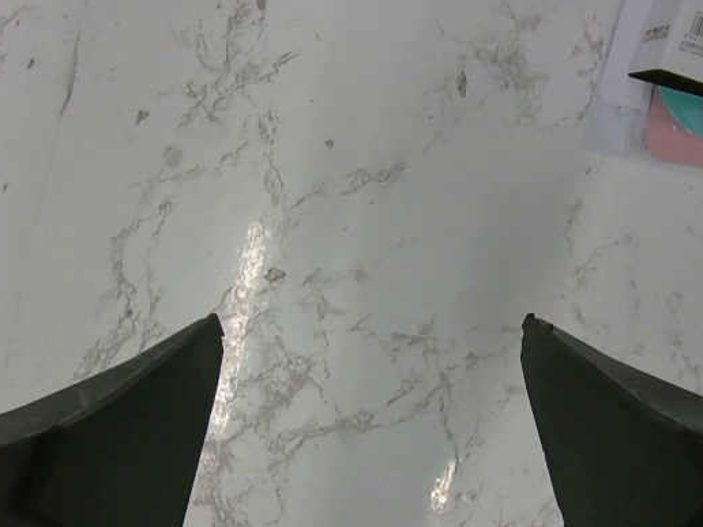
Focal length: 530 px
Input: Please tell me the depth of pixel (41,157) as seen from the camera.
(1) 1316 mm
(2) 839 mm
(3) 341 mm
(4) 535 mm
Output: (3) 341 mm
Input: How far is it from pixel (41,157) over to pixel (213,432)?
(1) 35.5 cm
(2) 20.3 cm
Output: (2) 20.3 cm
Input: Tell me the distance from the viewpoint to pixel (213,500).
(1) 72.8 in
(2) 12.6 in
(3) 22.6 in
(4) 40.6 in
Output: (2) 12.6 in
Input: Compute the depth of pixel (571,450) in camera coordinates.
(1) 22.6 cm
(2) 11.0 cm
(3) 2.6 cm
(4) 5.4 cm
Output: (2) 11.0 cm
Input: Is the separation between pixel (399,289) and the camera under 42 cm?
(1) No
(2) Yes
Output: (2) Yes
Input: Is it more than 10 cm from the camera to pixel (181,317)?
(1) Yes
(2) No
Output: (1) Yes
